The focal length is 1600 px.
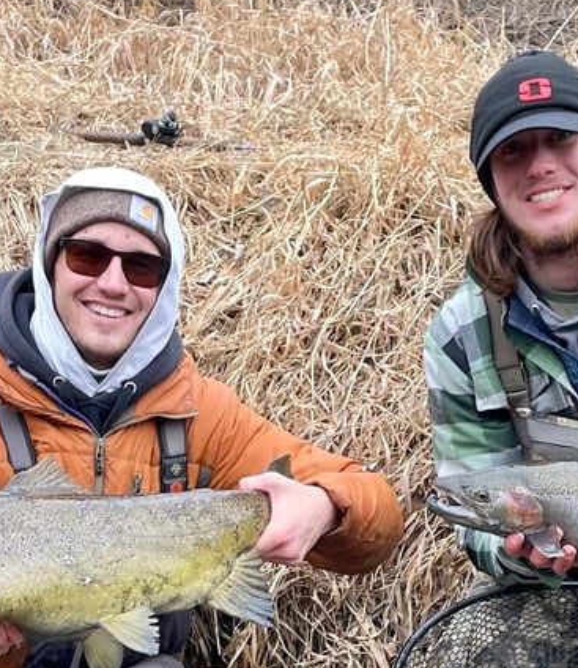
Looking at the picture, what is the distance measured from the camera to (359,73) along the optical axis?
7538 millimetres

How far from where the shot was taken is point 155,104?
7.41m

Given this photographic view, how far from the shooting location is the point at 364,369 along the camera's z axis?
538cm

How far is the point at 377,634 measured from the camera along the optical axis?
4.95 metres

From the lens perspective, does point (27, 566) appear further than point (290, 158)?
No

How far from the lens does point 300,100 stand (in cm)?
726

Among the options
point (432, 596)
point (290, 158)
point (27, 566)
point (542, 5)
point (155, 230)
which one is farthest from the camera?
point (542, 5)

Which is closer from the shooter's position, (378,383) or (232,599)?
(232,599)

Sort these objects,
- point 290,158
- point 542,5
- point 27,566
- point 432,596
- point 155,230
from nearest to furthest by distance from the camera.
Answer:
point 27,566
point 155,230
point 432,596
point 290,158
point 542,5

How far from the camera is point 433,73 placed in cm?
739

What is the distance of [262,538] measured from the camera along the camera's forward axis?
12.3 feet

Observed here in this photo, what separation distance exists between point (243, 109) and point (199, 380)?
3.00 m

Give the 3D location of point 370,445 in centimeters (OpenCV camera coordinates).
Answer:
(27, 36, 519)

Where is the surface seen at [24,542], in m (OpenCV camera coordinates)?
(-0.56, 0.44, 3.40)

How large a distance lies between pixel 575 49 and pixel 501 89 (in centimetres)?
537

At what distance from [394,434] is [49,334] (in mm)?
1489

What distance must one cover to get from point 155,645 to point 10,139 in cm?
360

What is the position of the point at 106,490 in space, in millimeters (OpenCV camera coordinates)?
(-471, 404, 4125)

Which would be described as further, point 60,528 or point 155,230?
point 155,230

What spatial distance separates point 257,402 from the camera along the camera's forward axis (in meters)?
5.38

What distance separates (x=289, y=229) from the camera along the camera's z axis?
227 inches

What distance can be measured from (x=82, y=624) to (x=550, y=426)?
1.33 m

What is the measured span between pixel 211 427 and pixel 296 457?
25 cm
